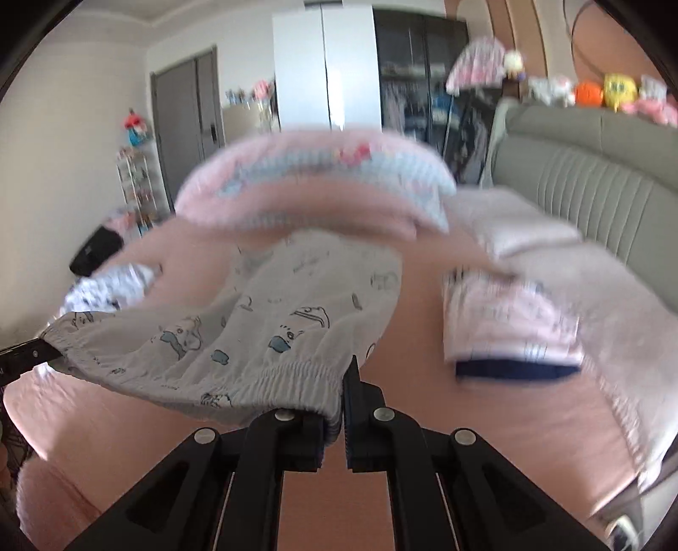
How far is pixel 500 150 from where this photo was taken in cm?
107.1

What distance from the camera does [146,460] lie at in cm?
24.6

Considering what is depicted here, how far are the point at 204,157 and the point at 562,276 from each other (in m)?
2.931

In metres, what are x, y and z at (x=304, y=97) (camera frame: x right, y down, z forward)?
(-0.251, -1.479, 1.540)

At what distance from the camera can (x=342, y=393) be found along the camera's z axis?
0.328 ft

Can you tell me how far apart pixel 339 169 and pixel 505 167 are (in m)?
0.952

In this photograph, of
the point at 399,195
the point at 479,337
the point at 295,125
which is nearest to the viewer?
the point at 479,337

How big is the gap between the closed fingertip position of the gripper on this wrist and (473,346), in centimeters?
29.0

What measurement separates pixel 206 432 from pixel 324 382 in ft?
0.166

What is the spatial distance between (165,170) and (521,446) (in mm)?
3355

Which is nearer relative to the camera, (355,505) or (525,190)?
(355,505)

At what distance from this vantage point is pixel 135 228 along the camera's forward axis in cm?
178.6

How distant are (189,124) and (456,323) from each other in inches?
116.01

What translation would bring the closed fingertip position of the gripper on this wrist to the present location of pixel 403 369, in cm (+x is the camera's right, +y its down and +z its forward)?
(9.8, 7.7, 25.6)

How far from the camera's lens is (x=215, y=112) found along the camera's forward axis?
190.3 centimetres

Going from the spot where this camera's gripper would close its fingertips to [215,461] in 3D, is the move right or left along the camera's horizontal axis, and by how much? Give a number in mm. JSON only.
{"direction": "left", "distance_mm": 38}

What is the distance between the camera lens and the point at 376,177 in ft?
2.434

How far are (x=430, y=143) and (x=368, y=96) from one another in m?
0.618

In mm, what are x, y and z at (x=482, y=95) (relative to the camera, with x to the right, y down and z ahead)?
(1187, -1648, 1436)

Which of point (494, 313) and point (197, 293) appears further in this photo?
point (197, 293)

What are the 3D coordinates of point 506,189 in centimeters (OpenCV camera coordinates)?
(85.5, -54.3, 106.2)

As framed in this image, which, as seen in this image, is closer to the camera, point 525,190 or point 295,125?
point 525,190

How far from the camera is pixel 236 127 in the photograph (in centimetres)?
173.6

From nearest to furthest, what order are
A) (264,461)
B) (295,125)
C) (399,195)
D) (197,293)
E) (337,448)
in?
(264,461), (337,448), (197,293), (399,195), (295,125)

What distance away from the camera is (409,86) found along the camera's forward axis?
1499 mm

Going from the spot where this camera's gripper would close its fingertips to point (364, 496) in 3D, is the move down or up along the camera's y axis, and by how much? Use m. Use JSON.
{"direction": "down", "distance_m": 0.191}

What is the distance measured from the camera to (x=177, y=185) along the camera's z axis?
2343 mm
